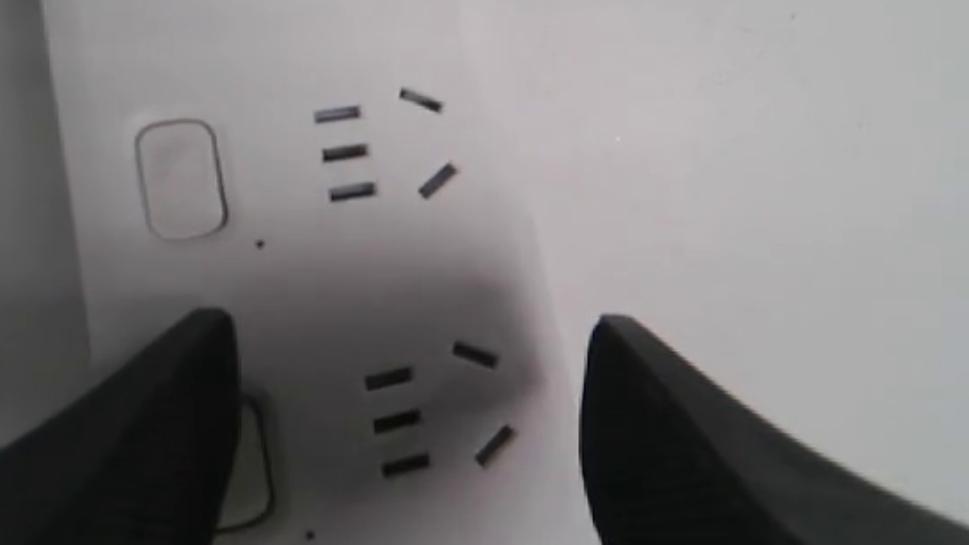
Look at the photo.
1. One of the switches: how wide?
11 mm
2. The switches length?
17 mm
